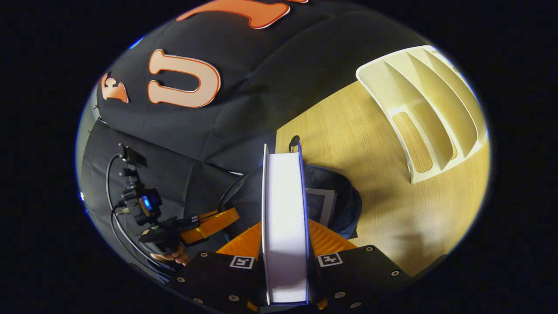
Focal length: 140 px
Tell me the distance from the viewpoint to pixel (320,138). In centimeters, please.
~48.7 cm
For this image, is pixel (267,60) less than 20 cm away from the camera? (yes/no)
no
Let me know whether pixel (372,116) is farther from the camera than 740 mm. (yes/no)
no
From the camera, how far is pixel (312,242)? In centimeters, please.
~9.3 cm
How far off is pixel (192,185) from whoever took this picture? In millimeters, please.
~624 mm
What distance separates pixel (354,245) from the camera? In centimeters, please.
~7.8 cm
